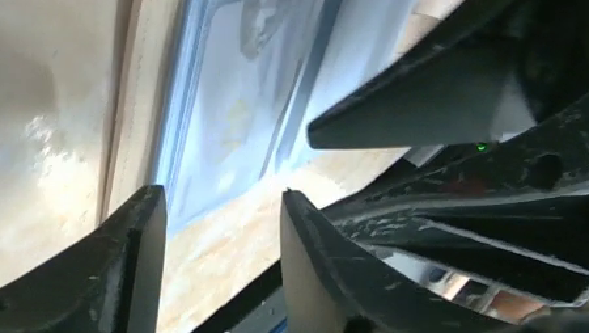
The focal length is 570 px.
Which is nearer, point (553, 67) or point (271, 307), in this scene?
point (553, 67)

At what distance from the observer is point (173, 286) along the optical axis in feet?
0.828

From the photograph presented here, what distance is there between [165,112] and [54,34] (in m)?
0.049

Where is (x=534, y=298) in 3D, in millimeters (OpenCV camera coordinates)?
(71, 39, 184)

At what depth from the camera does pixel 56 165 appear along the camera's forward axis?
0.488 feet

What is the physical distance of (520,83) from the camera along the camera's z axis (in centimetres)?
17.9

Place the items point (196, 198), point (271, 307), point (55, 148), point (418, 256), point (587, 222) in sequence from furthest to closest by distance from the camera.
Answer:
point (271, 307)
point (196, 198)
point (418, 256)
point (587, 222)
point (55, 148)

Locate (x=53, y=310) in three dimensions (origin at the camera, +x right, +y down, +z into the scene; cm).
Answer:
(-3.1, 1.9, 7.1)

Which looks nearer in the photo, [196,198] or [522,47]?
[522,47]

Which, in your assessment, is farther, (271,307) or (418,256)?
(271,307)

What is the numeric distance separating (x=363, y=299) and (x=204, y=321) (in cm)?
25.8

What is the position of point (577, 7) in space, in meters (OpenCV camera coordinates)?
(0.074, -0.042, 0.157)

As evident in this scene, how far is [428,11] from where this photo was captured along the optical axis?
29.0cm

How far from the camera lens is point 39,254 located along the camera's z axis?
0.166m

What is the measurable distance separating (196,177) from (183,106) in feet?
0.121

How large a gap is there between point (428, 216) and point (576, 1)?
0.227 ft

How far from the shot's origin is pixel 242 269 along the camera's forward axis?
0.305m

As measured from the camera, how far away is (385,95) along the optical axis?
0.601 ft

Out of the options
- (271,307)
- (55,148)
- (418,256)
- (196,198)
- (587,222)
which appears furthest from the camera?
(271,307)

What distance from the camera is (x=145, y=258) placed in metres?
0.100

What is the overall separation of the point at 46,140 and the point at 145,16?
0.137 ft

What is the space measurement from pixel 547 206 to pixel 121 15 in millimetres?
125

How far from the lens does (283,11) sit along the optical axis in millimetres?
178
